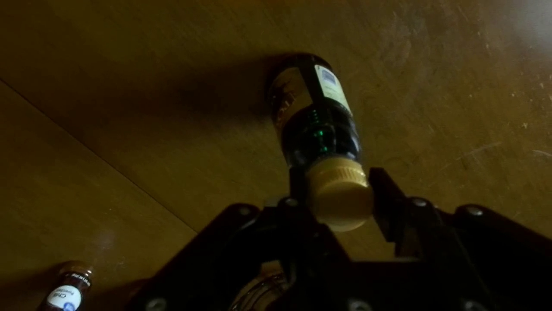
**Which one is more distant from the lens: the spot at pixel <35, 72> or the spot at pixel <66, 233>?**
spot at pixel <66, 233>

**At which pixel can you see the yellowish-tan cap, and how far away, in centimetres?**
<342, 204>, 15.5 cm

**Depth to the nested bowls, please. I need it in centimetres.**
nested bowls not found

